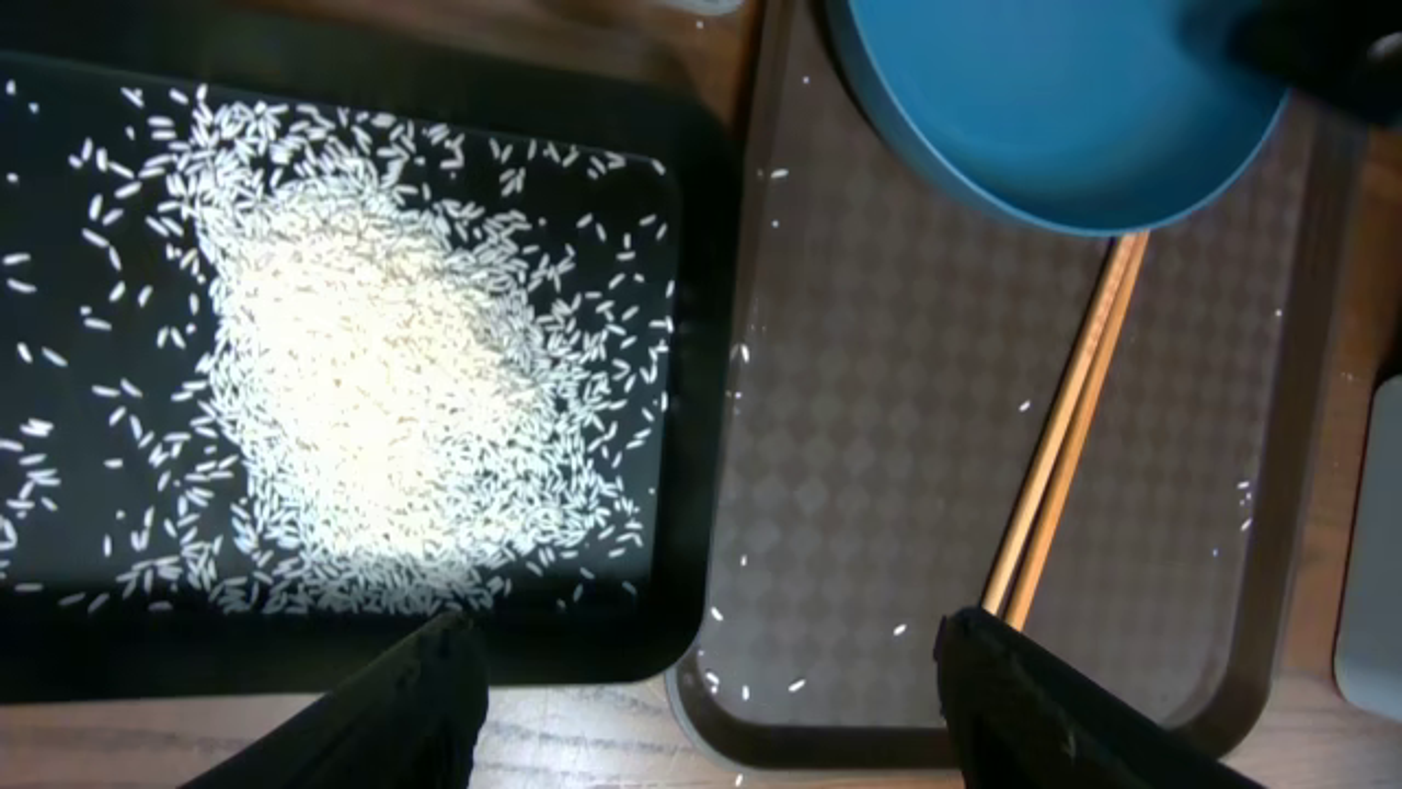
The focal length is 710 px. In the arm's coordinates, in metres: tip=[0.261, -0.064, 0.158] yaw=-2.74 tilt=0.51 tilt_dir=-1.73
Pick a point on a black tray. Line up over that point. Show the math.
Black tray: at (119, 654)
Where the gripper would land: (569, 475)
Offset right in the picture: about -0.131 m
Offset up in the picture: about -0.048 m
Picture right, in the arm's axes = (cos(yaw), sin(yaw)) = (cos(-2.74), sin(-2.74)) = (-0.920, -0.391)
Picture up, in the arm's axes = (-sin(yaw), cos(yaw)) = (0.391, -0.920)
Move = offset right * picture right + offset up * picture up = -0.131 * (-0.920, -0.391) + (-0.048) * (0.391, -0.920) = (0.102, 0.095) m
Target = tip + move = (0.261, -0.064) + (0.102, 0.095) = (0.363, 0.031) m
Length of the move = sqrt(0.102^2 + 0.095^2) = 0.139 m
Lined up already (within 0.02 m)? 0.139 >= 0.02, so no
